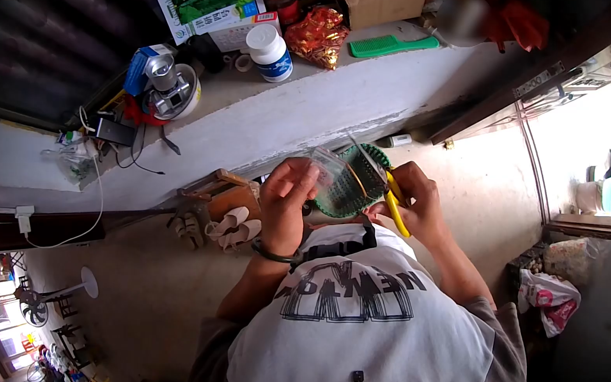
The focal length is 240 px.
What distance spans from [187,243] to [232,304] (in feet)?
4.749

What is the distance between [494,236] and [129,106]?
7.160 ft

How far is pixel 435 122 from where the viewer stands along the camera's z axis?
118.5cm

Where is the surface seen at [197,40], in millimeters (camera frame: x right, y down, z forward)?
(-211, -285, 359)

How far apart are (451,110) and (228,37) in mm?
1146

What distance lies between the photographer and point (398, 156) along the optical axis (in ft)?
4.540

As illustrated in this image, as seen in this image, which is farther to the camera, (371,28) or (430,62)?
(430,62)

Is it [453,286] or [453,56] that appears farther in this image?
[453,56]

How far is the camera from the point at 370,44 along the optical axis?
1.392 feet

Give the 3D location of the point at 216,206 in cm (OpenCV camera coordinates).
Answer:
(-47.8, 8.5, 123.1)

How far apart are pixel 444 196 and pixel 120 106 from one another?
1682mm

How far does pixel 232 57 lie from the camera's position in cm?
44.5

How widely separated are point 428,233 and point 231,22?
0.497 meters

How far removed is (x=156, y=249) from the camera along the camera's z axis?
1644mm

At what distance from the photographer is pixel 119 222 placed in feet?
5.450

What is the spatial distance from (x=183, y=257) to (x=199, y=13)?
1.691 metres

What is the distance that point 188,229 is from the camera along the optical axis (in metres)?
1.536

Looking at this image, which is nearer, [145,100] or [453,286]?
[453,286]

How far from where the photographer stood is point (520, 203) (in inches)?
52.34

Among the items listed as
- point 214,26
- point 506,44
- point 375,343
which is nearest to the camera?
point 375,343

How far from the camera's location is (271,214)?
289 millimetres

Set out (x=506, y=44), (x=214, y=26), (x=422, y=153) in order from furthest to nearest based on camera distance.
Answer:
(x=422, y=153)
(x=506, y=44)
(x=214, y=26)

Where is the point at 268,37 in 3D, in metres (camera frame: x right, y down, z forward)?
(-0.063, -0.249, 0.330)
